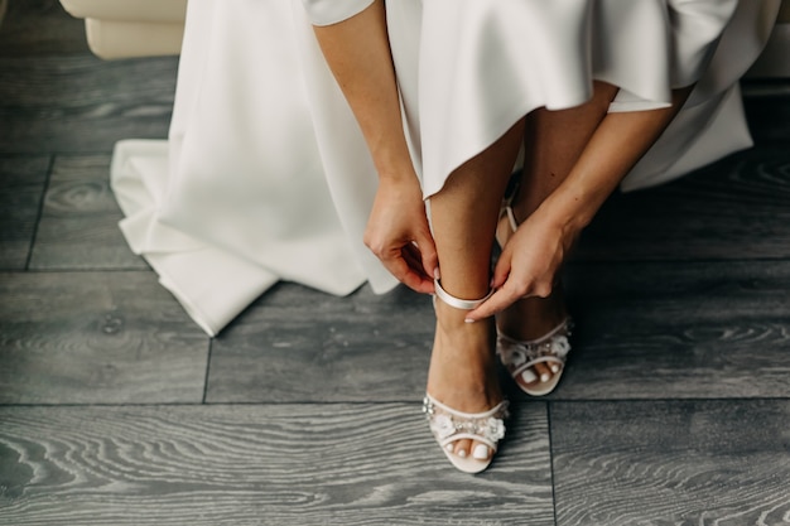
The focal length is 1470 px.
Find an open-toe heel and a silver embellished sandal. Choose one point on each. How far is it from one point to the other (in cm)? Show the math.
Open-toe heel: pixel (466, 421), depth ≈ 162.2 cm
Silver embellished sandal: pixel (531, 348), depth ≈ 166.0 cm
Difference in the image plane ≈ 10.9 cm
Depth difference = 166.0 - 162.2 = 3.8 cm
Distance = sqrt(difference in the image plane^2 + depth difference^2) = sqrt(10.9^2 + 3.8^2) = 11.5 cm
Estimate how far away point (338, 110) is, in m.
1.567
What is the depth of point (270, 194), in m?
1.684
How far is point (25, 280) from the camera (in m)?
1.764
